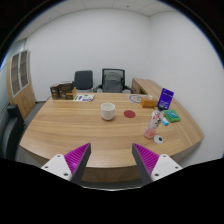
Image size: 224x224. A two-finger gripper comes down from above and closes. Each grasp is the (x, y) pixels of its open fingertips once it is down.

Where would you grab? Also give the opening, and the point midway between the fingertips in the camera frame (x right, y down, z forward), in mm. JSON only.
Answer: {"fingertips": [[153, 108], [165, 113]], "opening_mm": 70, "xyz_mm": [232, -3, 382]}

